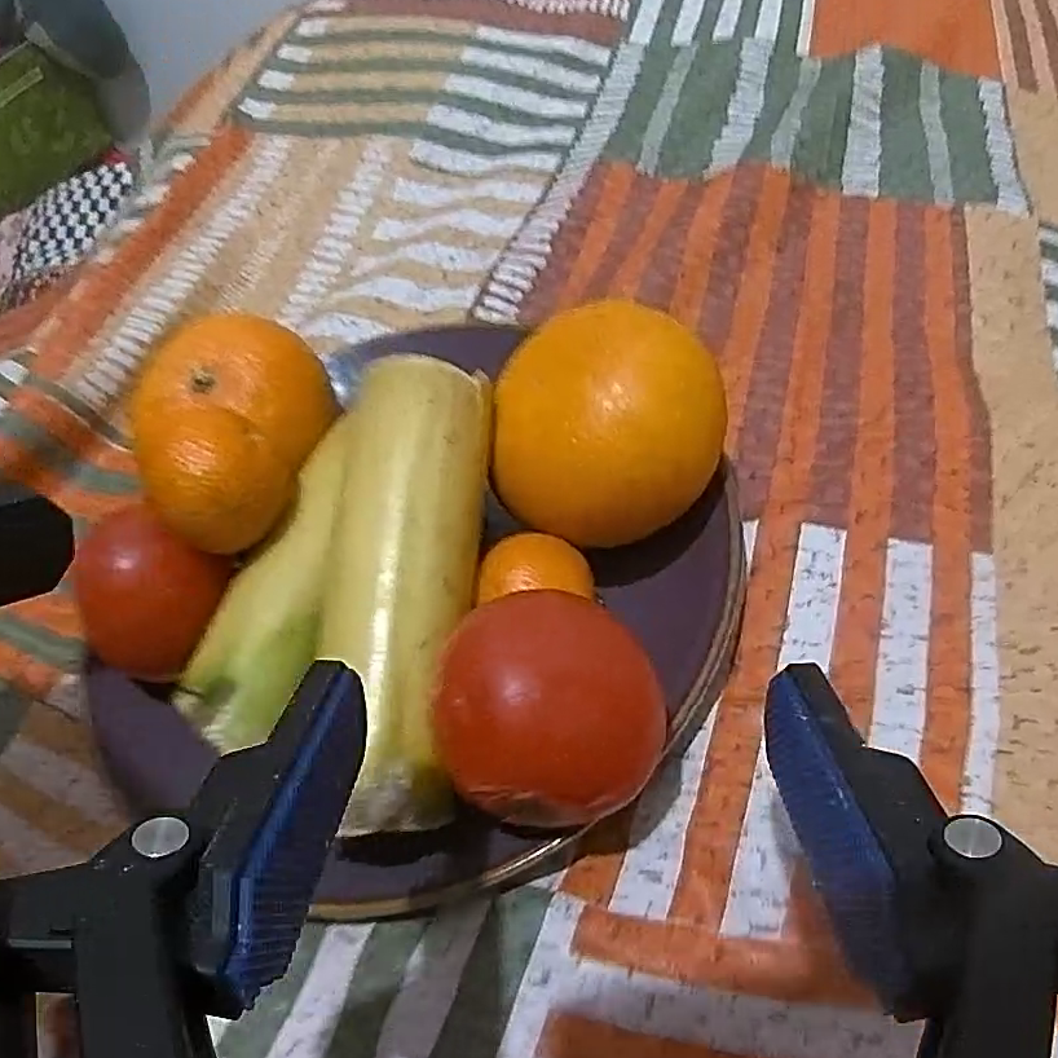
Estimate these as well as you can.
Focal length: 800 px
check: width of the red tomato-like fruit at pixel (551,723) < 5.6 centimetres? Answer yes or no.
Answer:
Yes.
Tell which is farther away: the dark purple plate at pixel (680,589) or the red tomato-like fruit at pixel (551,723).
Answer:
dark purple plate
From the red tomato-like fruit at pixel (551,723), how far is the dark purple plate at pixel (680,589) (centimetres)? Digits only.
Answer:
7.0
